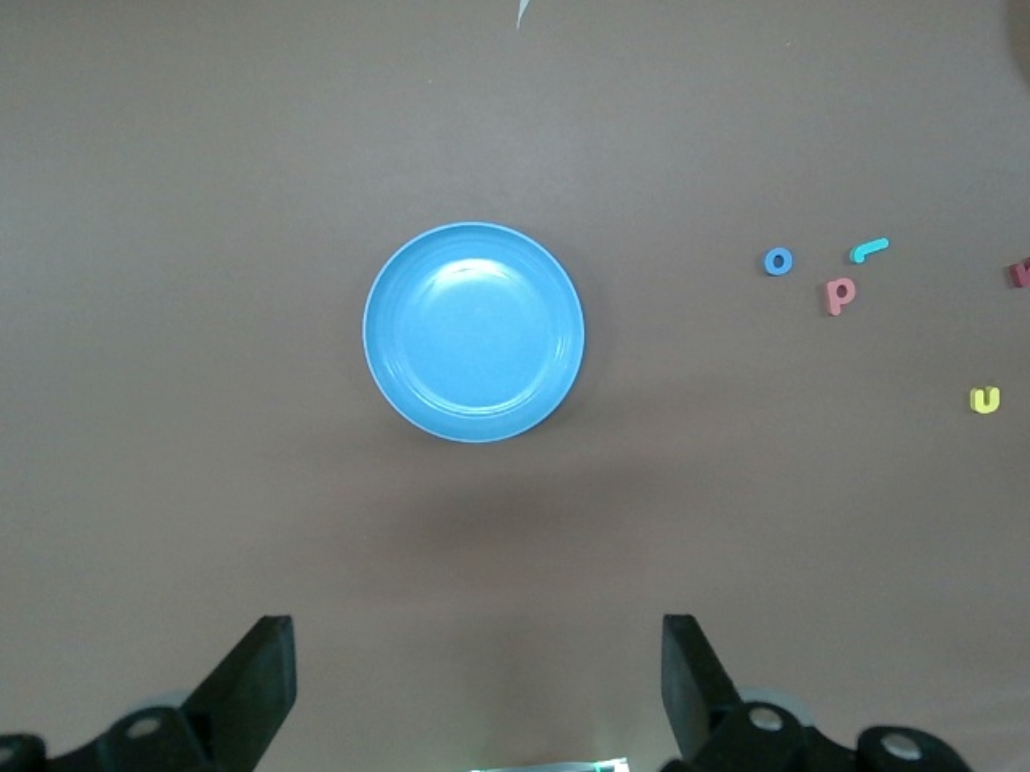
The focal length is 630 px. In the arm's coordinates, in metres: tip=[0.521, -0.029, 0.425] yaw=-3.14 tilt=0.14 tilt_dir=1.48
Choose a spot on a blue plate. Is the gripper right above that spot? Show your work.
Blue plate: pixel (473, 314)
Spot straight below the gripper: (514, 357)
Gap right in the image ≈ -0.035 m
Gap up in the image ≈ 0.040 m
Image right, in the arm's axes = (cos(yaw), sin(yaw)) = (cos(-3.14), sin(-3.14)) = (-1.000, -0.002)
Image up, in the arm's axes = (-sin(yaw), cos(yaw)) = (0.002, -1.000)
Move = gap right * image right + gap up * image up = -0.035 * (-1.000, -0.002) + 0.040 * (0.002, -1.000) = (0.035, -0.040) m
Target = tip + move = (0.521, -0.029) + (0.035, -0.040) = (0.556, -0.069) m
Distance to move = sqrt(0.035^2 + (-0.040)^2) = 0.053 m
Lined up (within 0.02 m)? 0.053 >= 0.02, so no
